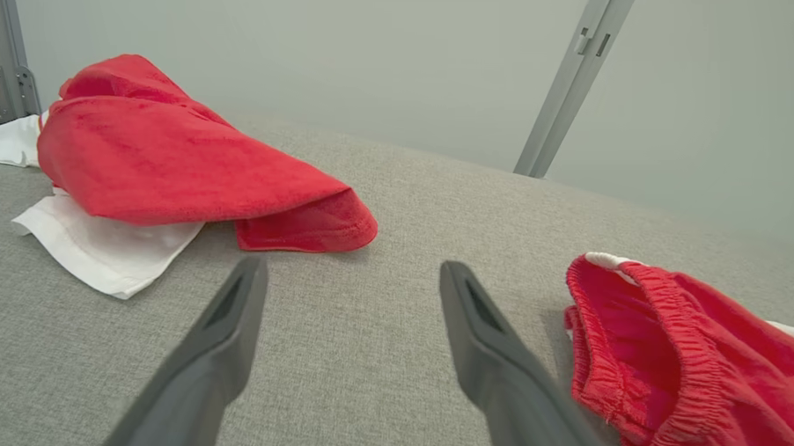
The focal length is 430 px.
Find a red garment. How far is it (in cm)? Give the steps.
Pixel: (149, 160)
Edge pixels: (60, 100), (298, 250)
Size in pixels = √((298 - 60)² + (250 - 100)²) = 281 px
True size ≈ 16.2 cm
Depth = focal length · true size / size in pixels = 430 · 16.2 / 281 = 24.8 cm
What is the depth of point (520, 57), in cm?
66.7
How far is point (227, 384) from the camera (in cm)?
7.8
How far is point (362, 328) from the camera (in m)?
0.238
